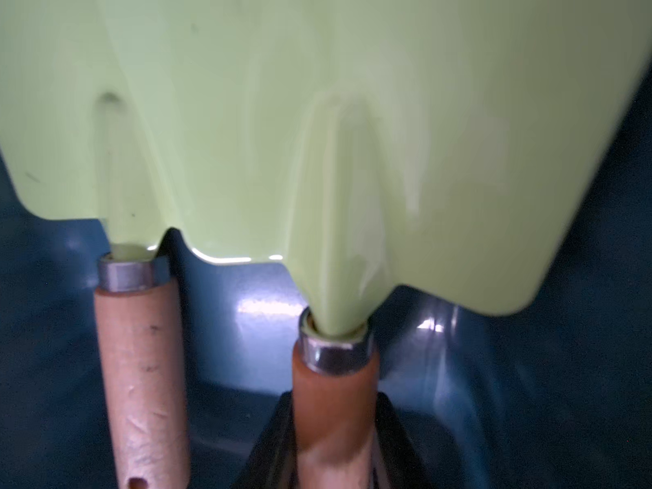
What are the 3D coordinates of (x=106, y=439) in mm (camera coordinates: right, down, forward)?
(-93, 78, 118)

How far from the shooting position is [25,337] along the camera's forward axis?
0.309ft

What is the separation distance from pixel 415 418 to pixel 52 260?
0.466 feet

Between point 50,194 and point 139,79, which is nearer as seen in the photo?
point 139,79

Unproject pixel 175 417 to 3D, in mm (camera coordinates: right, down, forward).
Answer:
(-54, 58, 99)

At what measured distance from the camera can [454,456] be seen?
0.097 metres

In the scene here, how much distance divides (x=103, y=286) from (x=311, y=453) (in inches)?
2.95

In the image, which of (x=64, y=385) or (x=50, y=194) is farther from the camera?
(x=64, y=385)

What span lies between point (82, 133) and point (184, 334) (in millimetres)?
73

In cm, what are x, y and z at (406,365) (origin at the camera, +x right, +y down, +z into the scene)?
(2.8, 3.9, 9.5)

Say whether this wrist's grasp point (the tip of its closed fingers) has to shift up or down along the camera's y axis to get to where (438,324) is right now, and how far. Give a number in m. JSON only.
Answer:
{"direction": "up", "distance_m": 0.028}

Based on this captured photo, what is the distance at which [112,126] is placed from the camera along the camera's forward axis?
69mm

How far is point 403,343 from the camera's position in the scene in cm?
9.2

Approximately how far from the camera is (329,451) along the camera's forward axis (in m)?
0.071

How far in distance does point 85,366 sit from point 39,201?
65mm

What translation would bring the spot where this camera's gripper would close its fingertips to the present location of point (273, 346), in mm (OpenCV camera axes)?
(-23, -15, 10)

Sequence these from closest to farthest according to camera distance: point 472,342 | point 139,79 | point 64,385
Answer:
1. point 139,79
2. point 472,342
3. point 64,385

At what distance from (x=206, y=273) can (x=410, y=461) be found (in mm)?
80

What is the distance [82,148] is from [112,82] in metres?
0.022

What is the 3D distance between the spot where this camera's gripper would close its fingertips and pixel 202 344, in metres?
0.057

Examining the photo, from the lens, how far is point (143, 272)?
0.084 metres

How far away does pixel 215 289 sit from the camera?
100 mm

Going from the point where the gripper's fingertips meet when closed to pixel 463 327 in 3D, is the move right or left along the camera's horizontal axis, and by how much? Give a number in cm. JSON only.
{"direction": "right", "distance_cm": 4.0}

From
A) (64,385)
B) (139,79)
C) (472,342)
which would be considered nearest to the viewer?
(139,79)

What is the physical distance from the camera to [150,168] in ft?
0.229

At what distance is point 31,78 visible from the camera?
0.217 feet
